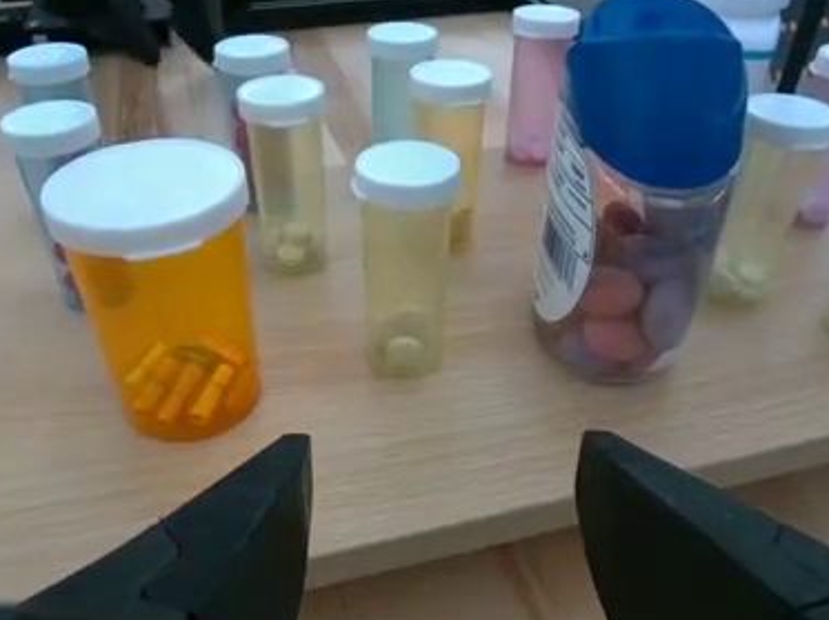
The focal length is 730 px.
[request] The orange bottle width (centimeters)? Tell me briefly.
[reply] About 3.9 centimeters across.
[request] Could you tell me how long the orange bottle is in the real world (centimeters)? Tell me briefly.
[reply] It comes to about 7.7 centimeters.
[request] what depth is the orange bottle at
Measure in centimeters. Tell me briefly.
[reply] Maybe 16.3 centimeters.
